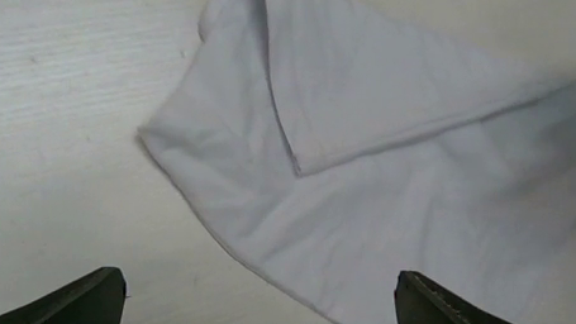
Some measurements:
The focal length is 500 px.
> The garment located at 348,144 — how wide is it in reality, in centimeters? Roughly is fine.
The physical width of the garment located at 348,144 comes out to 24 cm.
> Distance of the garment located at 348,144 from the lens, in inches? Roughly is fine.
From where the picture was taken, the garment located at 348,144 is about 15 in away.
